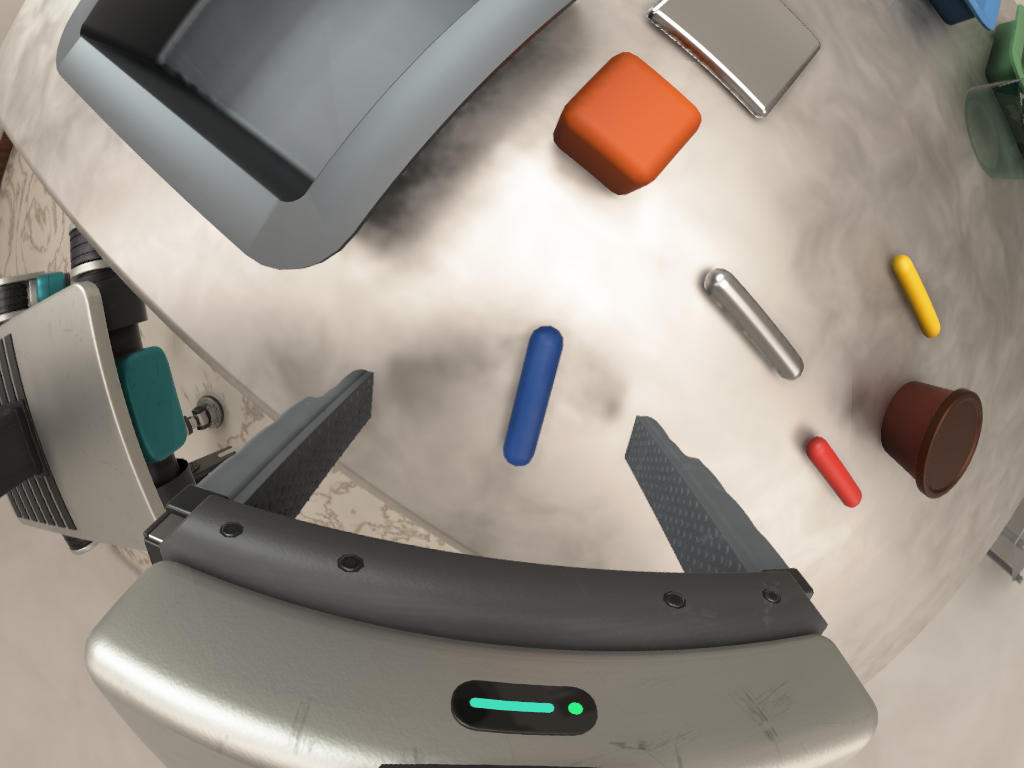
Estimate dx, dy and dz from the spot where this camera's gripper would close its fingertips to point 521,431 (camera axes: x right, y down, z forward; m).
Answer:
(0.009, 0.009, 0.017)

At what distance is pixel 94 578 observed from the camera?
1071mm

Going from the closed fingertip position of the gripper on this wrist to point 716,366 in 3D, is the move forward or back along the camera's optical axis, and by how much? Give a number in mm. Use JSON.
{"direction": "forward", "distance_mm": 26}

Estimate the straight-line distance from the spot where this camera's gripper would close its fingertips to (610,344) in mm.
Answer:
72

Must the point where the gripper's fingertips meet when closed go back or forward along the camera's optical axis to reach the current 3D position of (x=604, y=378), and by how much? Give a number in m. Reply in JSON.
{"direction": "forward", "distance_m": 0.028}

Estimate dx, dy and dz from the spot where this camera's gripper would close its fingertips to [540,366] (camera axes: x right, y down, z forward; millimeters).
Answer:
(18, -25, 7)

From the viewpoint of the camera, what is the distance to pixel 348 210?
133 millimetres

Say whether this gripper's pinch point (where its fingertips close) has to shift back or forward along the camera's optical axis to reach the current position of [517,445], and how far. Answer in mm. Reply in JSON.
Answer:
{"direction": "forward", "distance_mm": 20}

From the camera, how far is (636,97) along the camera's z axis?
14.7 cm

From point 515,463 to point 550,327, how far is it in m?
0.07

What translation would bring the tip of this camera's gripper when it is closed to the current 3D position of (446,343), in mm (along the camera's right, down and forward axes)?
(-31, -37, 21)

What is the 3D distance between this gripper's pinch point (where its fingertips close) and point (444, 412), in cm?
4.7

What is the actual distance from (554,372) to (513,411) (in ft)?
0.10

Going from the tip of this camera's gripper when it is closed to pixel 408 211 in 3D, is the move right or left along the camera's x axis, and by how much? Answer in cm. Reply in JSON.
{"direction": "left", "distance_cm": 4.9}

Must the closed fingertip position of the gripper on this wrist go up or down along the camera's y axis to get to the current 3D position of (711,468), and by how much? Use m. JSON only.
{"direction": "down", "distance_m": 0.038}

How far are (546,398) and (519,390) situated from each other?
15 mm

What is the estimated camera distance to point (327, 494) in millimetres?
1142

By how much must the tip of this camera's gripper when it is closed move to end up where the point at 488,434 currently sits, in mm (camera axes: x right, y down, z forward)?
(-9, 13, 37)

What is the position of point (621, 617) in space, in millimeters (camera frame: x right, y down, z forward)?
(19, 40, 64)

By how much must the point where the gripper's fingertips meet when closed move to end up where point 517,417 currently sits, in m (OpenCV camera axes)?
(0.007, 0.002, 0.017)
